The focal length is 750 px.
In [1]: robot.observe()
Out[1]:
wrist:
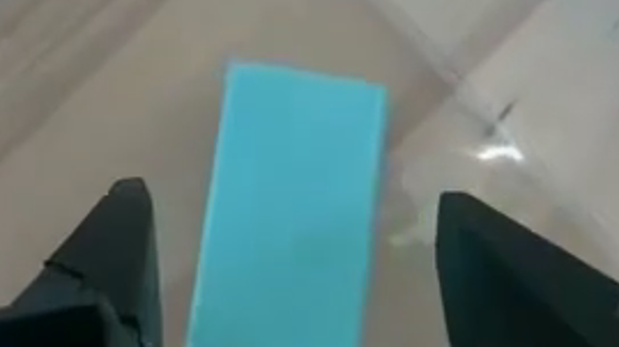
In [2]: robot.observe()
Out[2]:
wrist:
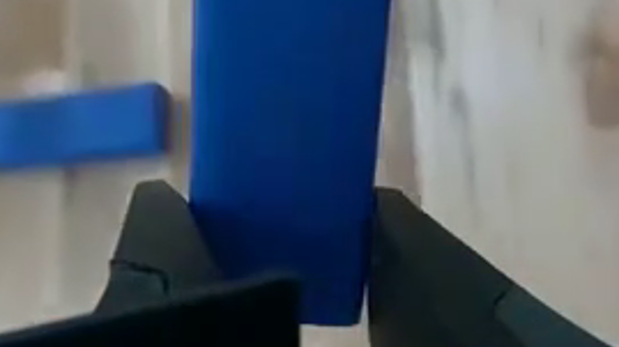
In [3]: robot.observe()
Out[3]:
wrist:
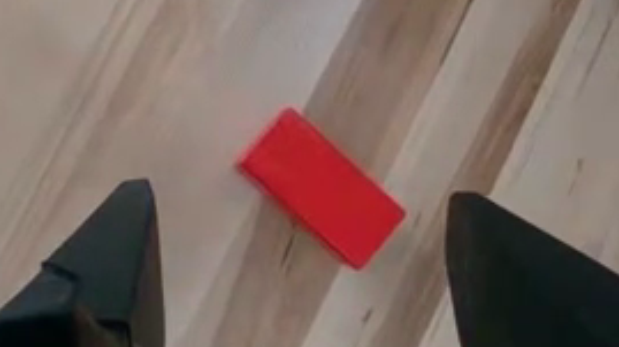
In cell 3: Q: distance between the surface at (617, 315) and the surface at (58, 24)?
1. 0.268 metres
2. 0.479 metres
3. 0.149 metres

1.

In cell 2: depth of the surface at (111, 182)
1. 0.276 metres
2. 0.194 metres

1.

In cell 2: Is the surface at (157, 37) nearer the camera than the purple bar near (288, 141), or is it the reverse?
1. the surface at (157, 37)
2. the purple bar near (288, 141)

2.

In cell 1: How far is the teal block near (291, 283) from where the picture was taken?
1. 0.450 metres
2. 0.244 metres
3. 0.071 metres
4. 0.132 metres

4.

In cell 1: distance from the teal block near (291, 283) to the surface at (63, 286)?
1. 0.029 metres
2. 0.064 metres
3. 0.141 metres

2.

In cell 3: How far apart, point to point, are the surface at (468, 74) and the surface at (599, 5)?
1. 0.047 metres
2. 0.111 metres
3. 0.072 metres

3.

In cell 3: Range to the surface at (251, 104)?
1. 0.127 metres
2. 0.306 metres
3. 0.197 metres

2.

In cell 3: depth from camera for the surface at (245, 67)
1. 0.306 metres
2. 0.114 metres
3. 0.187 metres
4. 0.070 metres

1.

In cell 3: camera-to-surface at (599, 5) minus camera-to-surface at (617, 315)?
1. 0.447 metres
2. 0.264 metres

2.

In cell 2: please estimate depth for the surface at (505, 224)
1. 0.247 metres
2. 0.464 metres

1.

